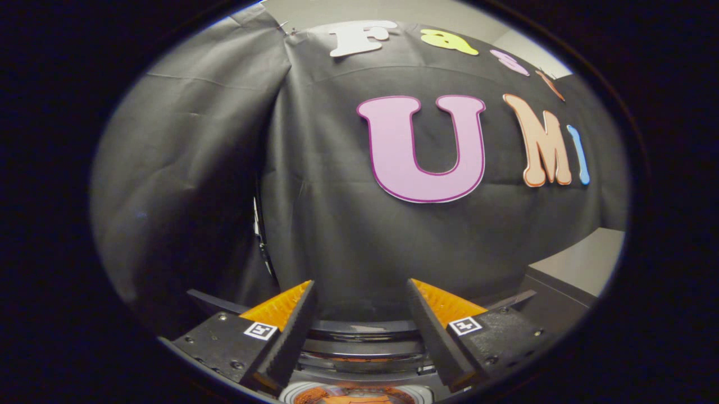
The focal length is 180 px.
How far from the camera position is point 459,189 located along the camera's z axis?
0.323 m

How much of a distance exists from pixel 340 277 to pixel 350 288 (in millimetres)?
35

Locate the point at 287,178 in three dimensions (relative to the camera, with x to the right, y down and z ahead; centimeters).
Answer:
(-15.9, -7.5, 35.5)

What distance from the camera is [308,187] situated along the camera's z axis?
14.13 inches

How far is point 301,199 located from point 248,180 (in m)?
0.131

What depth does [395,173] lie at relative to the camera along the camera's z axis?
0.340 meters

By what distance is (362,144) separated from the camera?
0.349 meters

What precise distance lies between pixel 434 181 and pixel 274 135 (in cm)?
35.5

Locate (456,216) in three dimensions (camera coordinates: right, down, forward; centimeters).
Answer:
(18.1, 1.7, 32.9)

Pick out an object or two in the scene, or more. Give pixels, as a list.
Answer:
- clothes (351, 397)
- washing machine (359, 350)
- grey desk (578, 264)

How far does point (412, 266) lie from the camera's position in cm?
34.5

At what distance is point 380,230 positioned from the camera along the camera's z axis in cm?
34.9

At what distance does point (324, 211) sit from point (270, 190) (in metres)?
0.131

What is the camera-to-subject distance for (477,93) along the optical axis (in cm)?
29.4

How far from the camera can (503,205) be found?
1.025 feet
